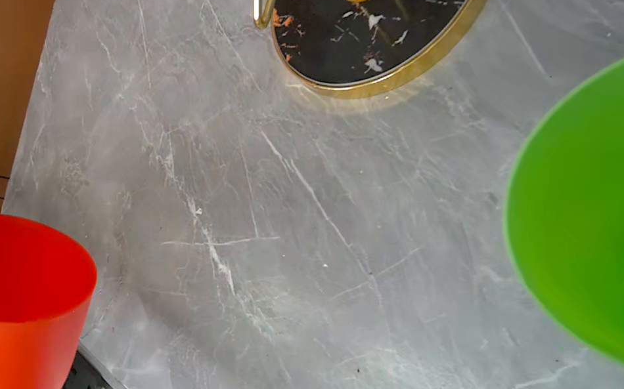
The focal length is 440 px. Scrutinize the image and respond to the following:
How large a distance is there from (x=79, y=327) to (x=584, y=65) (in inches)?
12.32

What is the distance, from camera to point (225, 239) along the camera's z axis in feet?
1.32

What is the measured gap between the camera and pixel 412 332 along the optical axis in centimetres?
32.4

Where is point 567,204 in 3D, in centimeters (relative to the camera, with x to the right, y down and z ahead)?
(8.5, 0.5, 19.5)

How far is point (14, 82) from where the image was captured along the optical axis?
630 mm

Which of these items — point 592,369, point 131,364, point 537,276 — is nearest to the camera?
point 537,276

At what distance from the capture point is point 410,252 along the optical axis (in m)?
0.34

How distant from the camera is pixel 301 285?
1.192 ft

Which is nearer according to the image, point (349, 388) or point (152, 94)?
point (349, 388)

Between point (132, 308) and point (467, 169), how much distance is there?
328 millimetres

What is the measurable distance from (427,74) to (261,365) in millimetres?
238

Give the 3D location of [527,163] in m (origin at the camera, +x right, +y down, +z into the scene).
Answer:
(0.061, -0.008, 0.165)

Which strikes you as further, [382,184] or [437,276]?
[382,184]

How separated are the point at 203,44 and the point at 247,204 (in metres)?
0.17

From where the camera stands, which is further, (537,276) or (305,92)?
(305,92)

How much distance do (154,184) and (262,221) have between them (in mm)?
143

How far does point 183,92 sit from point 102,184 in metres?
0.15

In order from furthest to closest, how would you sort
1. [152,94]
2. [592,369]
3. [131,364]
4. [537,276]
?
[152,94]
[131,364]
[592,369]
[537,276]

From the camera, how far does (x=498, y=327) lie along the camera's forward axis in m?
0.31

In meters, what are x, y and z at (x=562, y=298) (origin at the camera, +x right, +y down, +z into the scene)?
(0.074, 0.032, 0.168)

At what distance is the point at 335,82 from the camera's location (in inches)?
14.19

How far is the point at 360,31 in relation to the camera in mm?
359

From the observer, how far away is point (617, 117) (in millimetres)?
174
